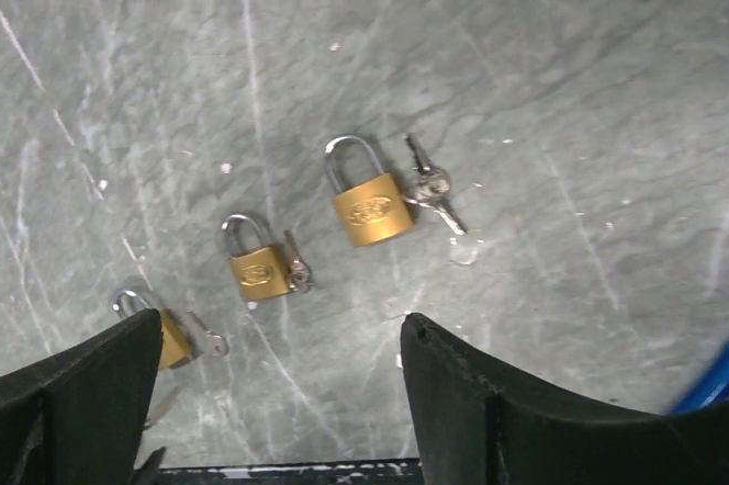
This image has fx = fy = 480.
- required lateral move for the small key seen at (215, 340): left
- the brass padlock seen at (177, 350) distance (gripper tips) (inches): 9.3
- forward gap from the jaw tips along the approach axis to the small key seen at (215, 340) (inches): 4.1
